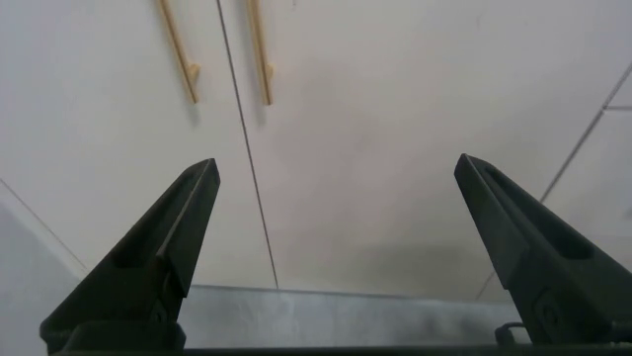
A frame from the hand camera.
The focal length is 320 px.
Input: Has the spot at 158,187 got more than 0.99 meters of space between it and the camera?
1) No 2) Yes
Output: 1
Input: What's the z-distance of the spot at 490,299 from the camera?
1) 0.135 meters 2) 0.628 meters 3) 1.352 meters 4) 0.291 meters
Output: 2
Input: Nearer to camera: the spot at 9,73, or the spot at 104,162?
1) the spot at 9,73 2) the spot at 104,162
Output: 1
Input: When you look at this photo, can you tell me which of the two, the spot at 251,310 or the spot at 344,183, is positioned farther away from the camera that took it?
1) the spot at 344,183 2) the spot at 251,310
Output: 2
